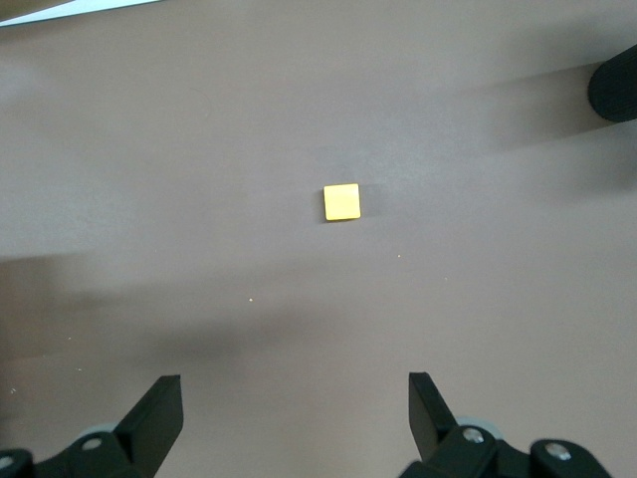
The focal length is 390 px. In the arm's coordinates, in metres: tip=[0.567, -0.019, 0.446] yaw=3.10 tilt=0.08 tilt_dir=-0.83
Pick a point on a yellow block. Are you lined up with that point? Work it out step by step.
Yellow block: at (341, 196)
Going straight down, the gripper lands at: (327, 260)
Offset right in the picture ≈ 0.025 m
Offset up in the picture ≈ 0.098 m
Picture right, in the arm's axes = (cos(yaw), sin(yaw)) = (cos(3.10), sin(3.10)) = (-0.999, 0.042)
Picture up, in the arm's axes = (-sin(yaw), cos(yaw)) = (-0.042, -0.999)
Move = offset right × picture right + offset up × picture up = 0.025 × (-0.999, 0.042) + 0.098 × (-0.042, -0.999) = (-0.029, -0.097) m
Target = tip + move = (0.567, -0.019) + (-0.029, -0.097) = (0.538, -0.116) m
Distance to move = √((-0.029)² + (-0.097)²) = 0.101 m
Lined up (within 0.02 m)? 0.101 ≥ 0.02, so no
